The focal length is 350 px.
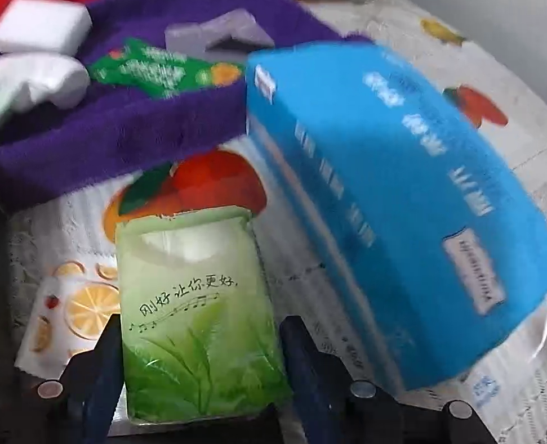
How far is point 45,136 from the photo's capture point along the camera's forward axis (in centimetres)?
13.9

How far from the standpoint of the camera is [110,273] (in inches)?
5.58

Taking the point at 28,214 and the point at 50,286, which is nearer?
the point at 50,286

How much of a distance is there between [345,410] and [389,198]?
66 millimetres

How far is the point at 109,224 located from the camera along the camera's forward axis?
157mm

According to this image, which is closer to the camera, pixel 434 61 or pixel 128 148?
pixel 128 148

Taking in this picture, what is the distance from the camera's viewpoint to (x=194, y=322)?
100 mm

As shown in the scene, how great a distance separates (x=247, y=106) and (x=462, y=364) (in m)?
0.155

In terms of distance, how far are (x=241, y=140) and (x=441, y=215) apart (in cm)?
12.6

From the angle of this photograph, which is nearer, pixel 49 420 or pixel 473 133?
pixel 49 420

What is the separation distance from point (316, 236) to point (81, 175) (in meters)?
0.123

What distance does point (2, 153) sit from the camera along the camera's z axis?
13.0 centimetres

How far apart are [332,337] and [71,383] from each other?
0.339 ft

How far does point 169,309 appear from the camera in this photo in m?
0.101

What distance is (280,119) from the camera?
5.69 inches

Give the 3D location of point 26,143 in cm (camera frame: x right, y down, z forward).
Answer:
(-11.9, -4.1, 13.5)

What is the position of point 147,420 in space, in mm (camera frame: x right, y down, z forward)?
(-36, 60, 87)

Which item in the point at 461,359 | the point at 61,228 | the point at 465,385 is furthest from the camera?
the point at 61,228

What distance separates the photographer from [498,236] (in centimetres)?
10.3

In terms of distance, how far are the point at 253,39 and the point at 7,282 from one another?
0.247 metres

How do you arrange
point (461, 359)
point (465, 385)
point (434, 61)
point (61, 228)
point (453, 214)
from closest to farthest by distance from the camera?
1. point (461, 359)
2. point (453, 214)
3. point (465, 385)
4. point (61, 228)
5. point (434, 61)

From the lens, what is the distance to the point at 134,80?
21.4 centimetres

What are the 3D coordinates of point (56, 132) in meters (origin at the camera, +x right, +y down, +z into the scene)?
(-0.104, -0.046, 0.141)
